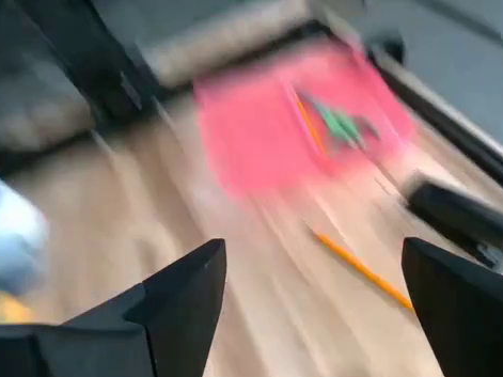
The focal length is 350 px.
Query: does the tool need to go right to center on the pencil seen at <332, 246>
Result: Yes
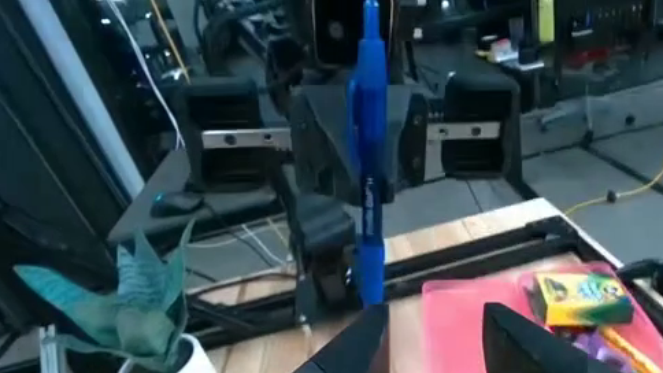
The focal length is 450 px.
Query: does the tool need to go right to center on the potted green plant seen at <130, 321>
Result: No
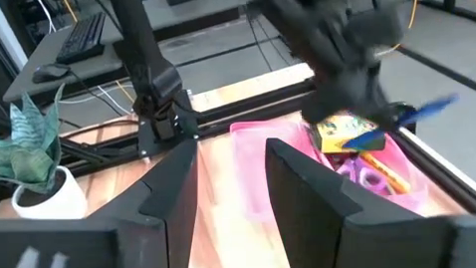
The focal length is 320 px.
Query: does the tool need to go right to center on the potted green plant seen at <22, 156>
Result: No
